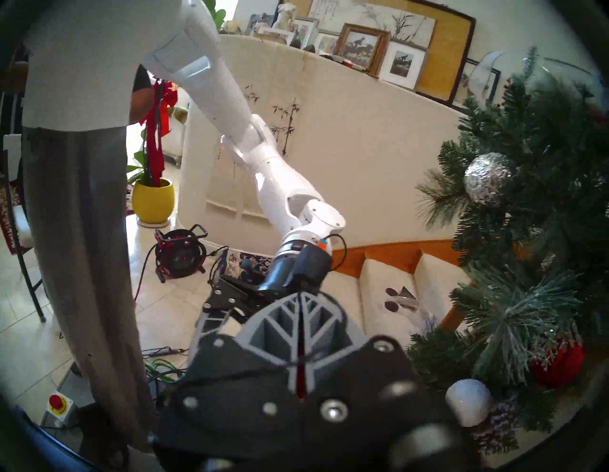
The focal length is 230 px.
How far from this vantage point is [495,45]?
111.9 cm

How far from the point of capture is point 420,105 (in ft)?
4.429

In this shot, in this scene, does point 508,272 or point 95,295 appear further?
point 95,295

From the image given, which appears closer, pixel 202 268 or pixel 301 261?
pixel 301 261

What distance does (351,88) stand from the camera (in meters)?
1.329

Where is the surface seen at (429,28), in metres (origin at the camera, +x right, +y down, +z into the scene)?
(0.858, -1.364, 1.237)

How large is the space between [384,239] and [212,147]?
138.5 centimetres

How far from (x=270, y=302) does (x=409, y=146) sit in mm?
1559

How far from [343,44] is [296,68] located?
0.489m

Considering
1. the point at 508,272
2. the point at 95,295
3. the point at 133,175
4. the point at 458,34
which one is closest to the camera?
the point at 508,272

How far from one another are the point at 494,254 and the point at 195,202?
175.7cm

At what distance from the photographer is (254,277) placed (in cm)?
155.2

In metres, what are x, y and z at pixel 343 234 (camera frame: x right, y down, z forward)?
(0.323, 0.004, 1.741)

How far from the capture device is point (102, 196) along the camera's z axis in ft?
0.720

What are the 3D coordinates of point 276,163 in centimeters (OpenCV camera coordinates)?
(-4.7, -13.9, 45.7)

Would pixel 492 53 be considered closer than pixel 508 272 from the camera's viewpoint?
No

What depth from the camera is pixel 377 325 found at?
1.110m

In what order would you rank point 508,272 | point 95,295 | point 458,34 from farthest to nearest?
point 458,34 > point 95,295 > point 508,272

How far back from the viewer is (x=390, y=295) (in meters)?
1.327

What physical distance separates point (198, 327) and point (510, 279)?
30.9cm

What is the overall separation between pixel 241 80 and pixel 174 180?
2.299 meters

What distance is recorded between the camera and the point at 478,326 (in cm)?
27.9

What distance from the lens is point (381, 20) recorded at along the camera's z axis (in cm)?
132.8
